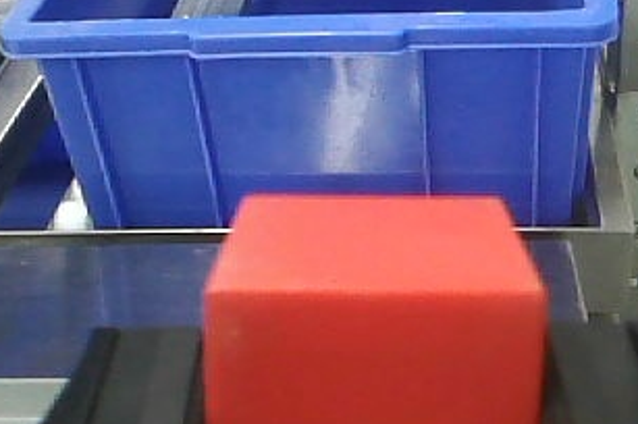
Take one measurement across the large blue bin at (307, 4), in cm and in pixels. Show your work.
Physical size ≈ 34.3 cm
Opposite edges: (19, 6), (615, 2)
Size in the image = √((615 − 19)² + (6 − 2)²) = 596 px
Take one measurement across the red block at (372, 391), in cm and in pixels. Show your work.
Physical size ≈ 3.2 cm
Opposite edges: (206, 391), (539, 391)
Size in the image = 539 − 206 = 333 px
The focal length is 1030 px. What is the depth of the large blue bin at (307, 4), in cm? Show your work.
Depth = focal length × physical size / size in the image = 1030 × 34.3 / 596 = 59.3 cm
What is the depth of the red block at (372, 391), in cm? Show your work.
Depth = focal length × physical size / size in the image = 1030 × 3.2 / 333 = 9.9 cm
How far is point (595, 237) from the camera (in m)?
0.636
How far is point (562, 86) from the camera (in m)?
0.584
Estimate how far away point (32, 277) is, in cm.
60.8
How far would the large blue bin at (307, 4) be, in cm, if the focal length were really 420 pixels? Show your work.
Depth = focal length × physical size / size in the image = 420 × 34.3 / 596 = 24.2 cm
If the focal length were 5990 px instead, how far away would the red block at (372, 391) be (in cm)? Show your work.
Depth = focal length × physical size / size in the image = 5990 × 3.2 / 333 = 57.6 cm
